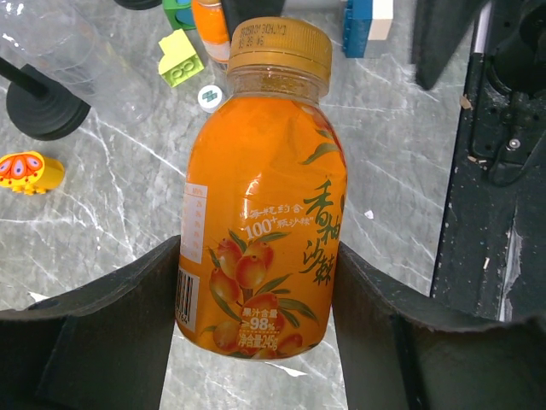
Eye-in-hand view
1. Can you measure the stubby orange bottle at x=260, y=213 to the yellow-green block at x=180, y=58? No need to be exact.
Approx. 332 millimeters.
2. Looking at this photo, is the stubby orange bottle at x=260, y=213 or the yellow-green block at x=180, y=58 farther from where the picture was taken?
The yellow-green block.
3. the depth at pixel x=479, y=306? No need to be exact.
Approx. 321 millimeters.
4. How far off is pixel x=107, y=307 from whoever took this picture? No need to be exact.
Approx. 76 millimeters.
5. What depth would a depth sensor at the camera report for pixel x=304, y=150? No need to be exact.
Approx. 109 millimeters.
